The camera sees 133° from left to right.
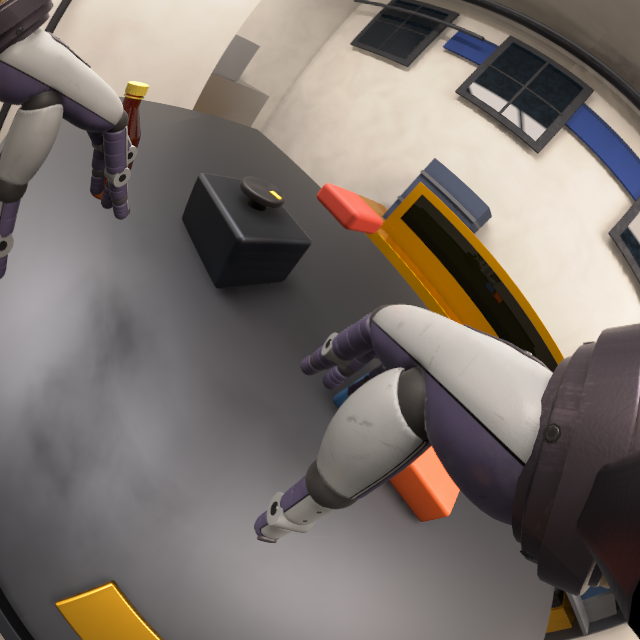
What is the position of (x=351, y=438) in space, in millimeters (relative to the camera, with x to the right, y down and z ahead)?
(10, 38, 81)

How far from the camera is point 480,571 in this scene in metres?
0.261

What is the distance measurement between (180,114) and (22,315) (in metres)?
0.945

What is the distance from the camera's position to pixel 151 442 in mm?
187

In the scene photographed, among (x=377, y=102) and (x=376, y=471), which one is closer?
(x=376, y=471)

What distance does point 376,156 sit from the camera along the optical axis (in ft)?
7.037

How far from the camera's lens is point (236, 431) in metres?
0.244

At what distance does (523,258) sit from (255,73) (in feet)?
10.600

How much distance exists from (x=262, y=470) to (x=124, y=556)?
0.154 meters

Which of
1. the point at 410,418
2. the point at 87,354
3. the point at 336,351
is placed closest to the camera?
the point at 410,418

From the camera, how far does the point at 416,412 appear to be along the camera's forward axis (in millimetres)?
73

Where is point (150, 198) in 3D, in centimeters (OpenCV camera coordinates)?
(-28.3, -20.3, 36.7)

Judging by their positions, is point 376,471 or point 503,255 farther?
point 503,255

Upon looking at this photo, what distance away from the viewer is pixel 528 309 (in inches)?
45.28

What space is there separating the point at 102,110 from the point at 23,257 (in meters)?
0.237

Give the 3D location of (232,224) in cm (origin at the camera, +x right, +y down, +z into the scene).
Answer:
(-10.2, -11.2, 29.7)

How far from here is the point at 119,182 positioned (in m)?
0.156

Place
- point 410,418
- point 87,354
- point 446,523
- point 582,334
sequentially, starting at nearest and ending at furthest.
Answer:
point 410,418 → point 87,354 → point 446,523 → point 582,334

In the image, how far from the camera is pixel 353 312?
506 mm

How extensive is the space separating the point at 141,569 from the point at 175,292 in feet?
0.956

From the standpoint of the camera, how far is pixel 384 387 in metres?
0.081

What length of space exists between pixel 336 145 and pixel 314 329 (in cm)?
263.3

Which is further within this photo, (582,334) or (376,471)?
(582,334)
